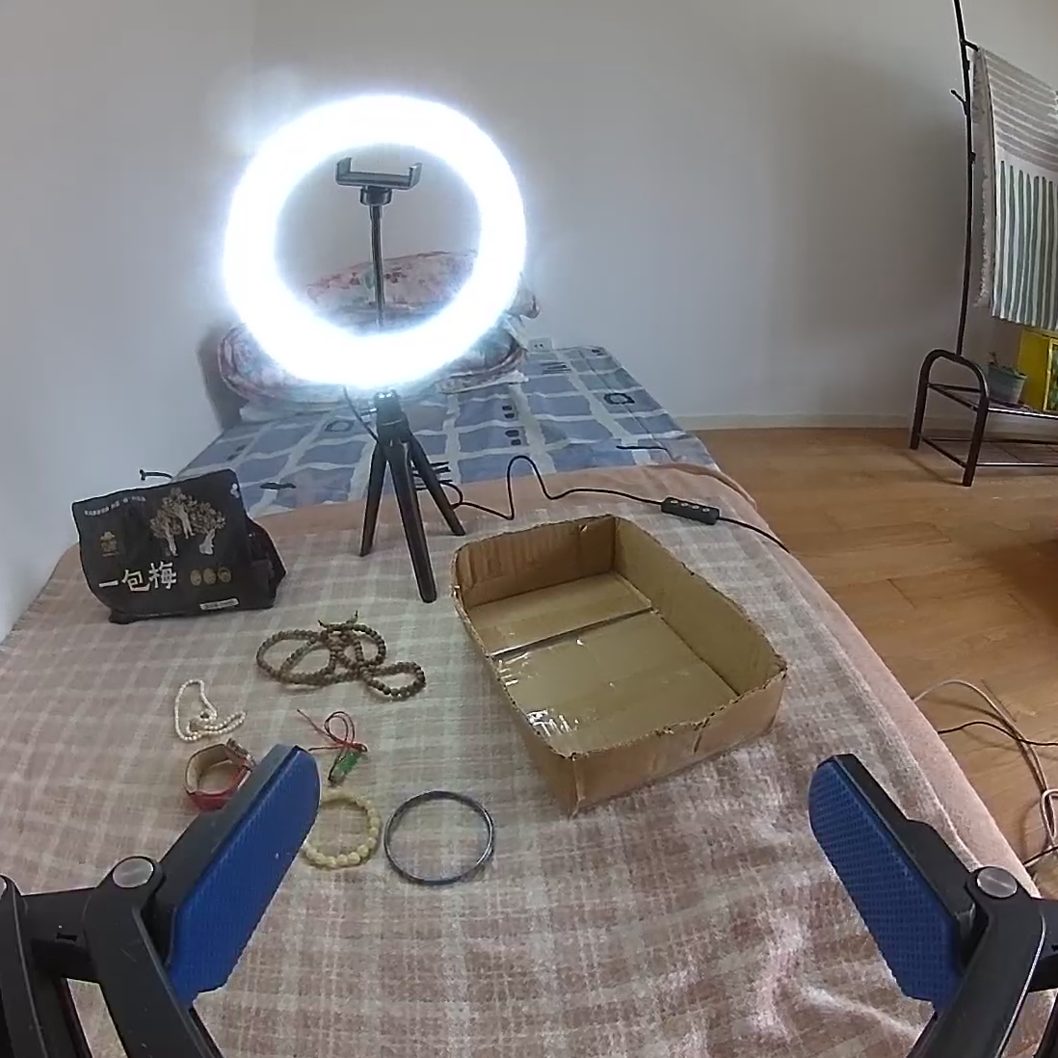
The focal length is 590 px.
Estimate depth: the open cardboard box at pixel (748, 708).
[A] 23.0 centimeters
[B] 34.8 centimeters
[B]
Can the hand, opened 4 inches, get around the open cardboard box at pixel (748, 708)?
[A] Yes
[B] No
[B]
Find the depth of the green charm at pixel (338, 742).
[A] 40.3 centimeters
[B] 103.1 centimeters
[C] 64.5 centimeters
[A]
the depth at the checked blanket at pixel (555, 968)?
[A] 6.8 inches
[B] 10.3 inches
[B]
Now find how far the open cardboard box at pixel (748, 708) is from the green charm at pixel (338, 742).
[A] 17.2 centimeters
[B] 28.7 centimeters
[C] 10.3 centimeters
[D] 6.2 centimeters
[B]
